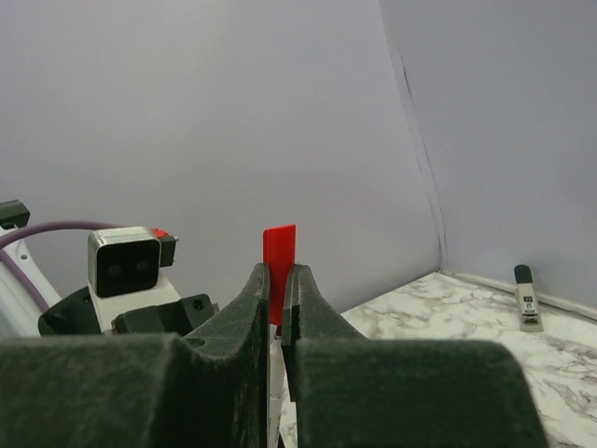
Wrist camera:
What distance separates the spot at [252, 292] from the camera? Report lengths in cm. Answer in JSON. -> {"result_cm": 10.8}
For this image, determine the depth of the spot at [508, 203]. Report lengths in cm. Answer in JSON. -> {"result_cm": 70.7}
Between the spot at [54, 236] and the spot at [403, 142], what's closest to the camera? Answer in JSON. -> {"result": "spot at [54, 236]"}
